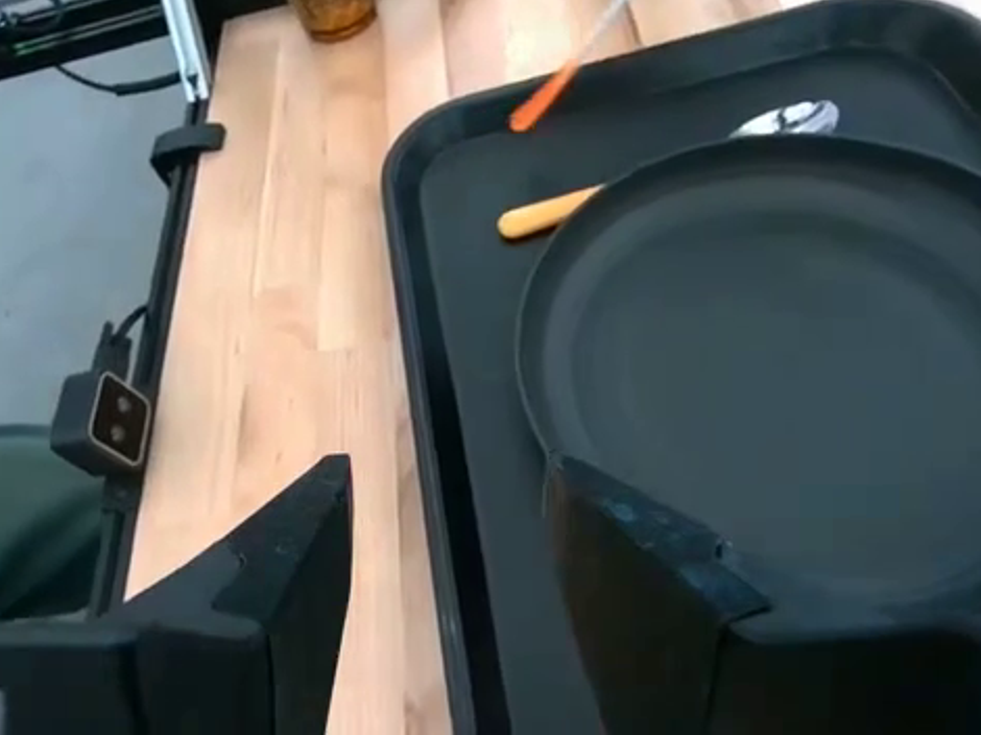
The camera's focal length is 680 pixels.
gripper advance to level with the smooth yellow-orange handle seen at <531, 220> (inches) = 12
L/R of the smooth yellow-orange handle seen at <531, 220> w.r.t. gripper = right
